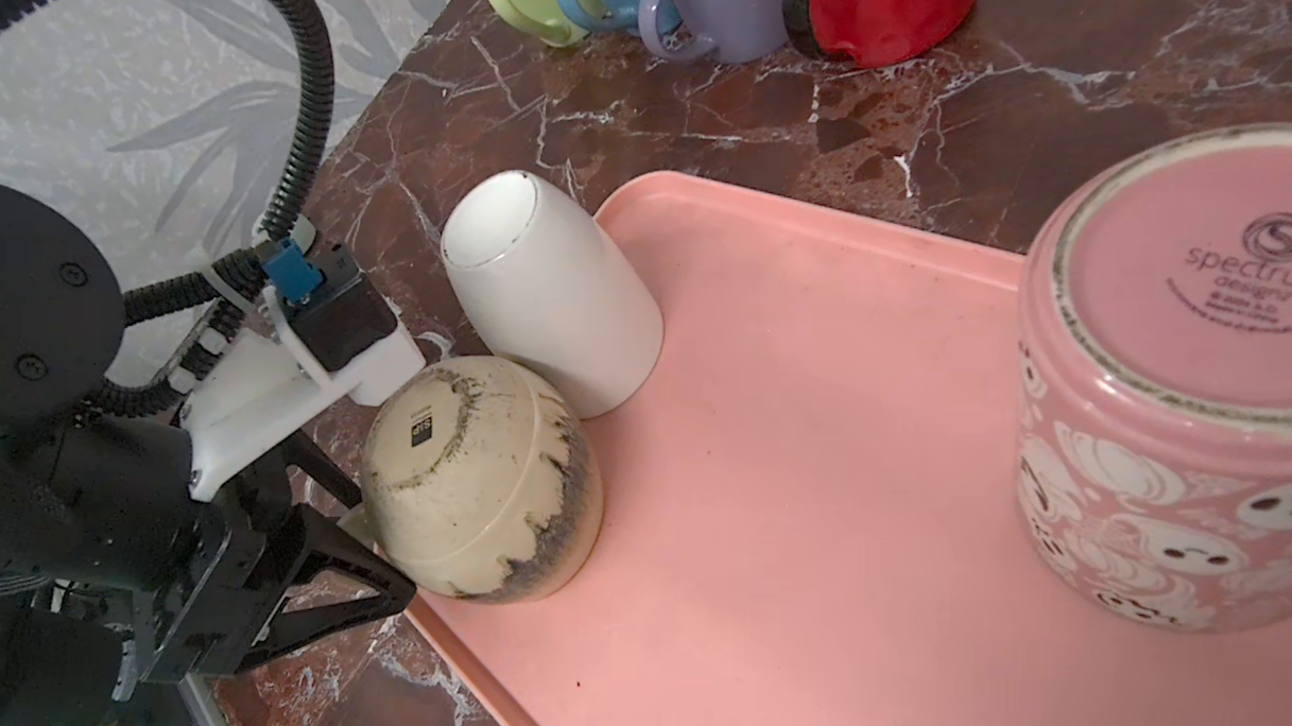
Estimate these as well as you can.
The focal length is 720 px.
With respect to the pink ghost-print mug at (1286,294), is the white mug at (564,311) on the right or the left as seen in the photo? Left.
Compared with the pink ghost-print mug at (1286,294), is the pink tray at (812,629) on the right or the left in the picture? Left.
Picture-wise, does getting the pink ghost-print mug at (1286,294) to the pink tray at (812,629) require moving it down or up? Down.
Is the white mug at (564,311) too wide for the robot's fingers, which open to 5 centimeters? Yes.
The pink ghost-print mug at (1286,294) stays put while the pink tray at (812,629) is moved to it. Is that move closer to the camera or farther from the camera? Closer.
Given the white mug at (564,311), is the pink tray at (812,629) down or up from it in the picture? Down.
